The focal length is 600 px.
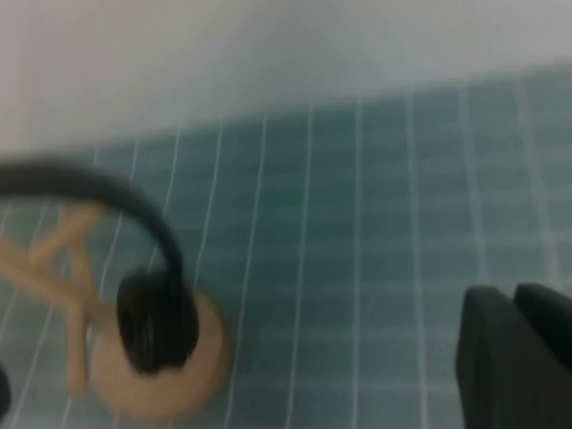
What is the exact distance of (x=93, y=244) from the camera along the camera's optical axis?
55.2 centimetres

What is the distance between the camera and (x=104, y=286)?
520 millimetres

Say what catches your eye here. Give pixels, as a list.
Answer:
- headphones [156, 322]

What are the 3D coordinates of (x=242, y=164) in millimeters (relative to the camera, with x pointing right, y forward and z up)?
(-41, 555, 46)

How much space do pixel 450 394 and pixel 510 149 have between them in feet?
0.667

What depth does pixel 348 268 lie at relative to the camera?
0.461 meters

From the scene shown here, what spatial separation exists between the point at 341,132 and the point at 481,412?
1.556 ft

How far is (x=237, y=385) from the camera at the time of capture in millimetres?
433

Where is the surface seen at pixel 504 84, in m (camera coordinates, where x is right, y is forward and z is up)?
(0.185, 0.517, 0.111)

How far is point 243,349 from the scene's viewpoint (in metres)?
0.448

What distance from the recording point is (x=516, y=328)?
0.097 m

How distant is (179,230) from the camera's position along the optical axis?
531 mm

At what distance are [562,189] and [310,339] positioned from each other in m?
0.214

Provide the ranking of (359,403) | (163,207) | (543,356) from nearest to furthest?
1. (543,356)
2. (359,403)
3. (163,207)

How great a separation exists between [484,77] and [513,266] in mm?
187

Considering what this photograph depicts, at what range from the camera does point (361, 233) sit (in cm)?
47.6

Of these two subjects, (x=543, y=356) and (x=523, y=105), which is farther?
(x=523, y=105)

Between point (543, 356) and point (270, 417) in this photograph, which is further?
point (270, 417)
